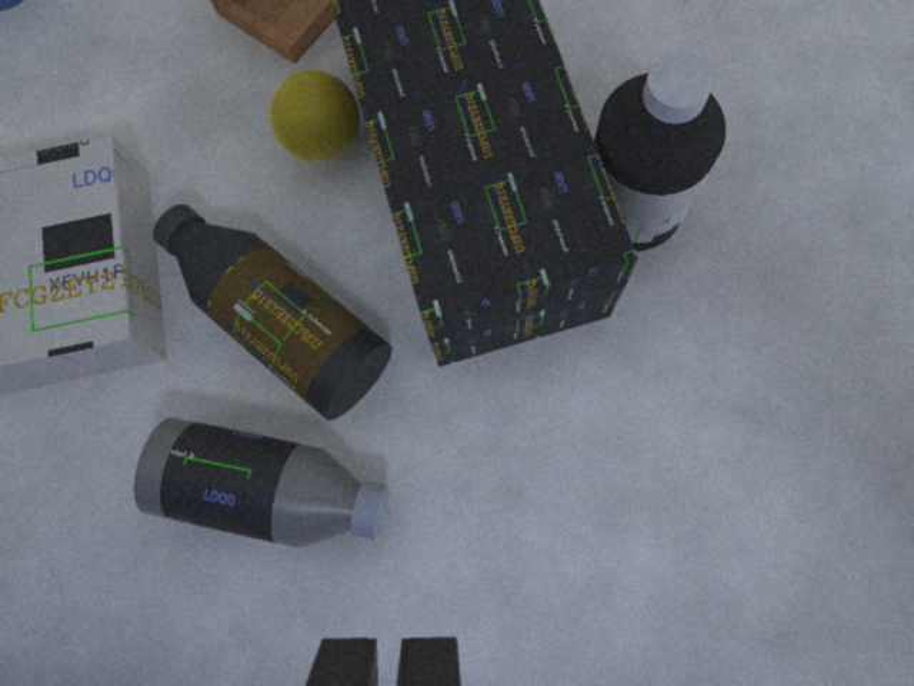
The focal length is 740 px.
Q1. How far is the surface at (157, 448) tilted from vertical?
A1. 72°

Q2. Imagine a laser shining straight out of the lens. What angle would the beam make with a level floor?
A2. 75°

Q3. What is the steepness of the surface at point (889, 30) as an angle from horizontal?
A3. 0°

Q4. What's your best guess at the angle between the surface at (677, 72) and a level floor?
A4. 0°

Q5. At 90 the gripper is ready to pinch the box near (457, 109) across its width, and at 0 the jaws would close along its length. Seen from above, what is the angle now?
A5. 74°

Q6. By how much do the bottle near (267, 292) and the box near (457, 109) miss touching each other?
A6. 0.02 metres

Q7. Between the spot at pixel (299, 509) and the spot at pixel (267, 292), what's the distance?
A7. 0.12 metres

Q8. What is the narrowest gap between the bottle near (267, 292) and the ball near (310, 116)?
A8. 0.06 metres

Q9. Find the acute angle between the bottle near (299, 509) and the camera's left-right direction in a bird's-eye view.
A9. 12°

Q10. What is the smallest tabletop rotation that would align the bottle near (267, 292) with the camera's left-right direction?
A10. 40°

